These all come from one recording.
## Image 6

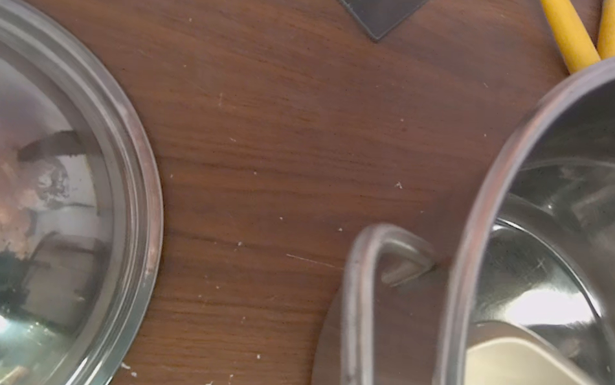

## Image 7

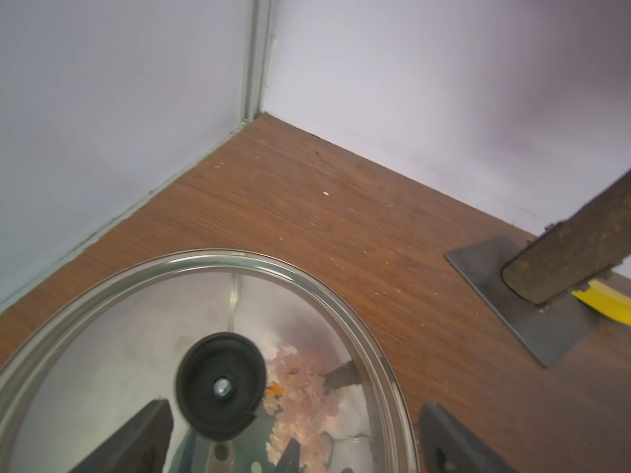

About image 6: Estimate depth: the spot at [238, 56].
Approximately 32 cm.
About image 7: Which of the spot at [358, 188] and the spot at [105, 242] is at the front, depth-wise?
The spot at [105, 242].
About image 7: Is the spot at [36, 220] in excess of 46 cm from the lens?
No.
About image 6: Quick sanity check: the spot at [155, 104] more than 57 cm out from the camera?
No.
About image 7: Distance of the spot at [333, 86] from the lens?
Approximately 47 cm.
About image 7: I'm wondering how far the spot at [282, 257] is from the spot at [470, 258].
Approximately 27 cm.
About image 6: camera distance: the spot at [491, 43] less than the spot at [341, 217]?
No.
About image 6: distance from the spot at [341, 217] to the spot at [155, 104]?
Approximately 14 cm.
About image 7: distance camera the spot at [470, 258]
Approximately 40 cm.
